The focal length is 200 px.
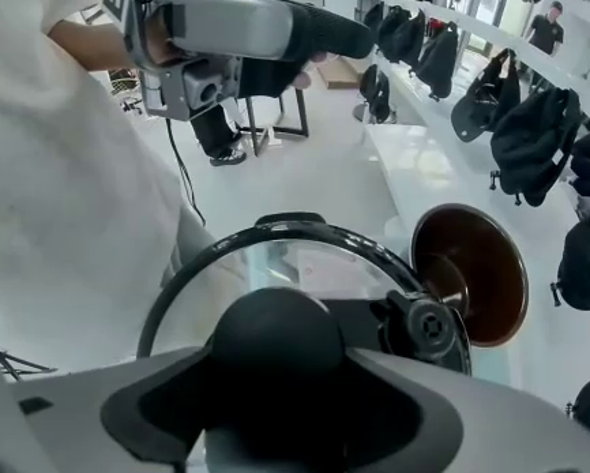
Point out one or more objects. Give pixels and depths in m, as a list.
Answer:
- lid knob (274, 322): 0.095 m

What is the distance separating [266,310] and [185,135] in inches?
82.09

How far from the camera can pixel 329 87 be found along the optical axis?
202.8 centimetres

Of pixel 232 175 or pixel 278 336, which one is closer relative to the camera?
pixel 278 336

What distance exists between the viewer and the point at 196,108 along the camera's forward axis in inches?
5.75

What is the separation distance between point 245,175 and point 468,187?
125.2 centimetres

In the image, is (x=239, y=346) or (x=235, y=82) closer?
(x=239, y=346)

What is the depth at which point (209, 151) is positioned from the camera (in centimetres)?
140.1

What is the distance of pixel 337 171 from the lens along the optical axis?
1.385m

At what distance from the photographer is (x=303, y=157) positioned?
57.44 inches

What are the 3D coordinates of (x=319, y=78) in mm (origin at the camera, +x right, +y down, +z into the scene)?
(320, -1920, 2173)

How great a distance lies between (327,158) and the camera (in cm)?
144.5

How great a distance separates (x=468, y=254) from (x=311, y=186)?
42.73 inches

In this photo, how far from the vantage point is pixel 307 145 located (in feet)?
5.015

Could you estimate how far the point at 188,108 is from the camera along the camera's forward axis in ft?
0.461

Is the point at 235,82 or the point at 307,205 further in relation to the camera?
the point at 307,205

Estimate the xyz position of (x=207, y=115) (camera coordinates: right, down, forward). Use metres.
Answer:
(-0.576, -0.831, 1.218)

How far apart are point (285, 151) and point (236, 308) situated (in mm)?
1551
